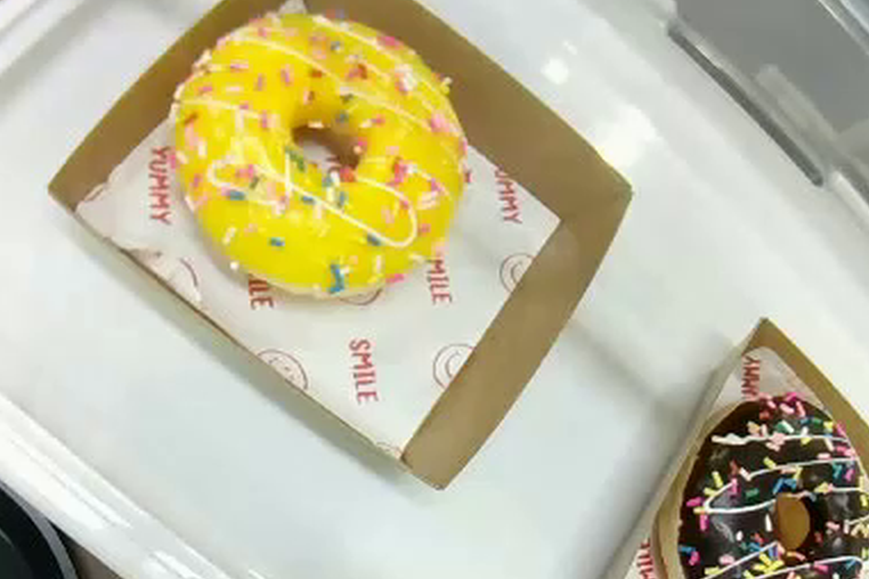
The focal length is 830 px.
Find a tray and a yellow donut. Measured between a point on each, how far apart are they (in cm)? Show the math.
Tray: pixel (101, 400), depth: about 24.2 cm
Yellow donut: pixel (318, 229), depth: about 23.1 cm
Gap across the image: about 8.1 cm
Depth gap = 24.2 - 23.1 = 1.1 cm
Straight-line distance = sqrt(gap across the image^2 + depth gap^2) = sqrt(8.1^2 + 1.1^2) = 8.2 cm
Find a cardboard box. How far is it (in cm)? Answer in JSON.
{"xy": [512, 126], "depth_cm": 27.1}
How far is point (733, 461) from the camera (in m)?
0.251
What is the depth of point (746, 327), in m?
0.303
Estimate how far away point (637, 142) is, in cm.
30.6
